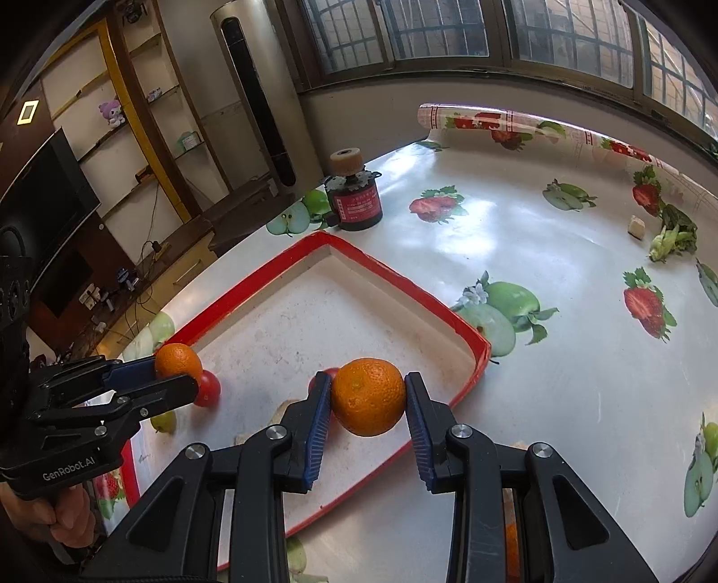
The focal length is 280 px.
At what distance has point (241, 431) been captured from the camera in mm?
181

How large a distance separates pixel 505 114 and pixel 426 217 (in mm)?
231

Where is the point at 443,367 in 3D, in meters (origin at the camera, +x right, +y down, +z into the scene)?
(0.053, 0.041, 0.183)

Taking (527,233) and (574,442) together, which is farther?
(527,233)

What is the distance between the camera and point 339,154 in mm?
258

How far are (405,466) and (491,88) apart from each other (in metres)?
1.326

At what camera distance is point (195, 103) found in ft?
3.921

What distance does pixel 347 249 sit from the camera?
0.251 meters

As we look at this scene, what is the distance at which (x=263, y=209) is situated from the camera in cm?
111.6

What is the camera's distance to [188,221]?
1.657 meters

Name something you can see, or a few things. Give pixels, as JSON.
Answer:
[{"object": "green vegetable", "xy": [672, 237]}, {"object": "small beige cube", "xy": [637, 227]}]

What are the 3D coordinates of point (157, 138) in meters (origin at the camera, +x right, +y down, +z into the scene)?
(-1.344, -1.095, 1.131)

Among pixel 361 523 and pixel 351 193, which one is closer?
pixel 361 523

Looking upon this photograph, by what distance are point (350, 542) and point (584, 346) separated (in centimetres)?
21.4

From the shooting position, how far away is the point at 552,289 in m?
0.202

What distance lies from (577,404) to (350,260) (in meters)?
0.227

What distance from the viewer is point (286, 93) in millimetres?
1325

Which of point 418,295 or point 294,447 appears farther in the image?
point 418,295
